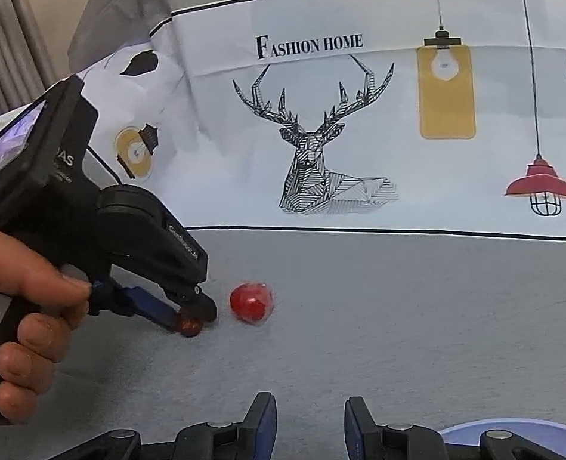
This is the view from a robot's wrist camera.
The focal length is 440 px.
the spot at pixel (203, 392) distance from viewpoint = 12.0 inches.
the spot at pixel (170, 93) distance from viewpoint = 22.0 inches.
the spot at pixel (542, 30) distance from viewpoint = 15.6 inches.
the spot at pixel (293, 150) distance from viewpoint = 20.5 inches.
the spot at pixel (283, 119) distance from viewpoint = 21.1 inches.
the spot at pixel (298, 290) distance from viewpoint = 14.7 inches.
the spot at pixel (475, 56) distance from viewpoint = 17.1 inches.
